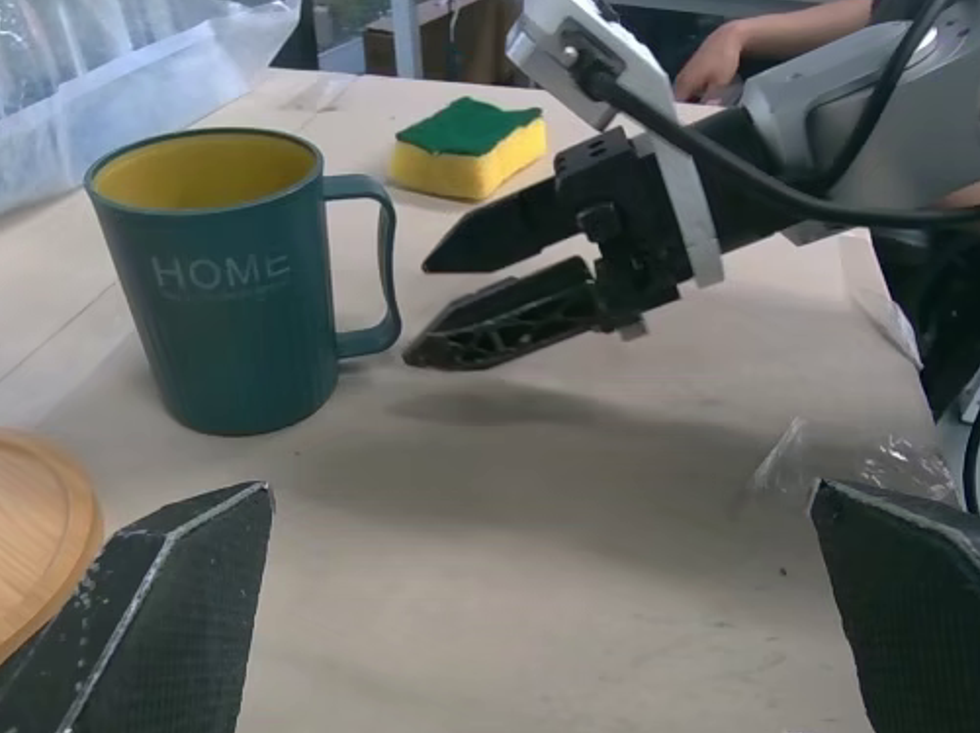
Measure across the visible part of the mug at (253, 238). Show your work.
Real span ≈ 11.0 cm
Edge pixels: (214, 129), (315, 410)
Span in pixels = √((315 - 214)² + (410 - 129)²) = 299 px
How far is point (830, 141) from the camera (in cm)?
23.2
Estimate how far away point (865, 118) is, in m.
0.224
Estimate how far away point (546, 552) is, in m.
0.250
